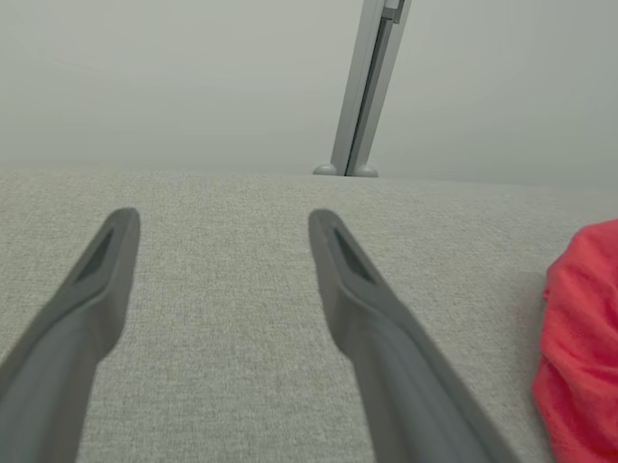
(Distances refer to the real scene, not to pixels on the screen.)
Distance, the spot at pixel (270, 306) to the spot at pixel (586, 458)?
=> About 15.0cm.
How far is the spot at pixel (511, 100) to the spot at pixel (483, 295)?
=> About 53.4cm.
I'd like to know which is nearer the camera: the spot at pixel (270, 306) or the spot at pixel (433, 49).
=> The spot at pixel (270, 306).
